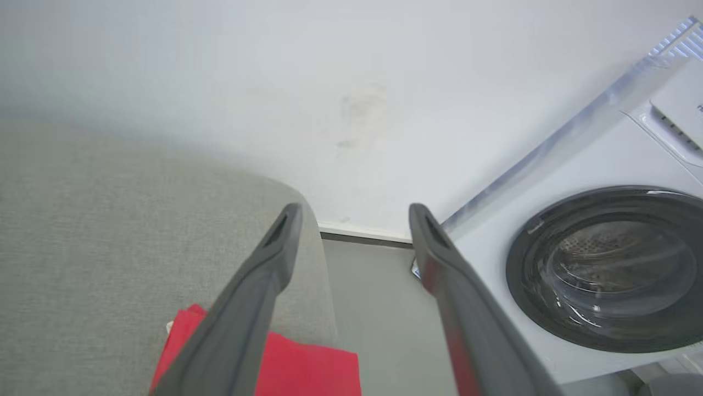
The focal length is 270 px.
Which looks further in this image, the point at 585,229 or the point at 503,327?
the point at 585,229

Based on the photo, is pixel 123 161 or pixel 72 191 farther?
pixel 123 161

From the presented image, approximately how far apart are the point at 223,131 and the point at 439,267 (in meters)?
0.522

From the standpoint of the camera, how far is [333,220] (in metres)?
0.759

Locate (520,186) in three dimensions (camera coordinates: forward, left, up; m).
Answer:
(0.618, -0.397, 0.022)

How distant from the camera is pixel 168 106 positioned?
44.9cm

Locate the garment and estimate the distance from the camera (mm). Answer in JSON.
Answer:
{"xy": [307, 368], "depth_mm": 248}

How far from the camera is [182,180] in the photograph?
0.332 m

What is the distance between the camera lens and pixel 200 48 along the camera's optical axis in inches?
15.57

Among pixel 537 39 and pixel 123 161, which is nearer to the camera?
pixel 123 161

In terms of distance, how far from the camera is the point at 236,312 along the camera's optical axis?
65mm

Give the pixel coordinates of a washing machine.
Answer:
(603, 263)

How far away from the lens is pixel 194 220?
0.304 meters

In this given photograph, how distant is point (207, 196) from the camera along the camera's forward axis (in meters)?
0.335

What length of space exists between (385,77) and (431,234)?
1.494ft

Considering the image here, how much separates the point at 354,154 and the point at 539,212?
44.1 centimetres

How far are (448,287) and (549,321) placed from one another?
2.823 feet

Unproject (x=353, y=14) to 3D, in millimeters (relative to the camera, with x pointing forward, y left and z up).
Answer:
(400, -5, 273)

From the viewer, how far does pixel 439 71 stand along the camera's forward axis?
491 millimetres
